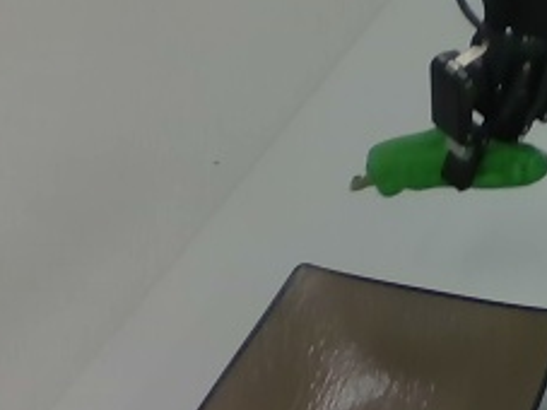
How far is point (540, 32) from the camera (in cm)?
87.4
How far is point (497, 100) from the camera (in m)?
0.91
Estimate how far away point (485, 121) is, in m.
0.92
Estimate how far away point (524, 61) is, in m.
0.90
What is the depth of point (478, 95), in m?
0.92
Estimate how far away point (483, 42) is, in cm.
89.1
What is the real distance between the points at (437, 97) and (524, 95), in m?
0.07
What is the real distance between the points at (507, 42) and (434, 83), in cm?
5.1
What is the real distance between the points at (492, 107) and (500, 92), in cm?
1.1
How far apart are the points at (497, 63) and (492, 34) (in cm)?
1.9
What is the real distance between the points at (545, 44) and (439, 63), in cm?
7.5
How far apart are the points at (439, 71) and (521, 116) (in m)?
0.09
